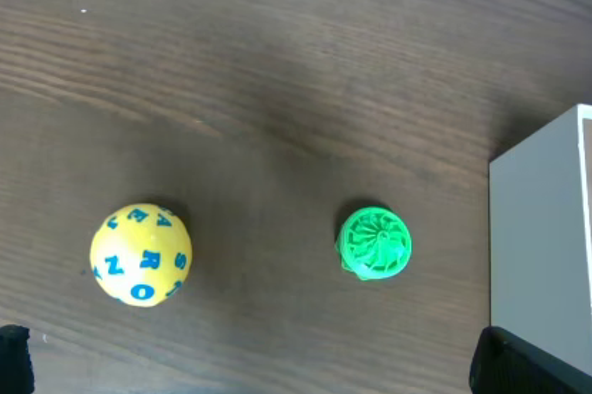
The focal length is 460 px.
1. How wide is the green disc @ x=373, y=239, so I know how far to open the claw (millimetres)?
51
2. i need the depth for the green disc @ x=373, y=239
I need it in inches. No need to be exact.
13
